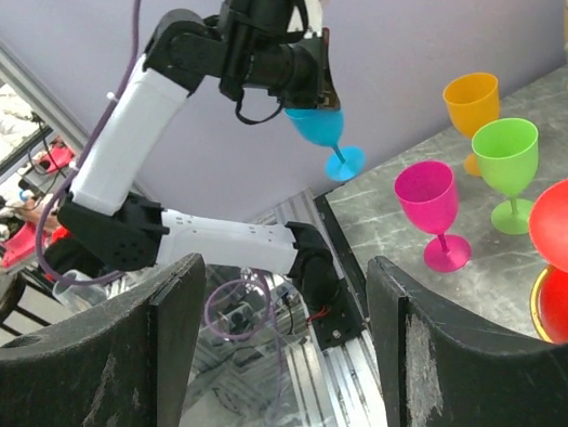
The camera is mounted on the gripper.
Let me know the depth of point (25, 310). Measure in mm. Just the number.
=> 1654
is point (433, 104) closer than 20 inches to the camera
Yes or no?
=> No
